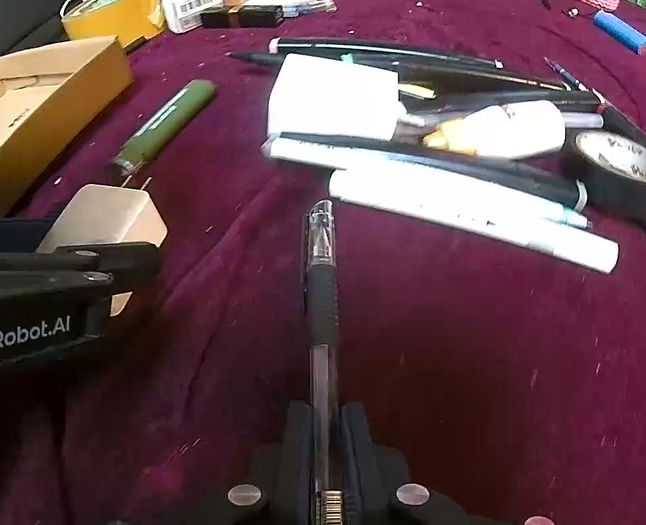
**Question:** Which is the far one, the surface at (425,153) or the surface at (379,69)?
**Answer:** The surface at (379,69).

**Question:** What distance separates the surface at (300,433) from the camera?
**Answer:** The depth is 0.098 m.

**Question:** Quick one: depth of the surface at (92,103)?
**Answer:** Looks like 0.224 m.

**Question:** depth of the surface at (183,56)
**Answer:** Around 0.288 m.

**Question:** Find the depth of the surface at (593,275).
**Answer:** It's 0.149 m away.

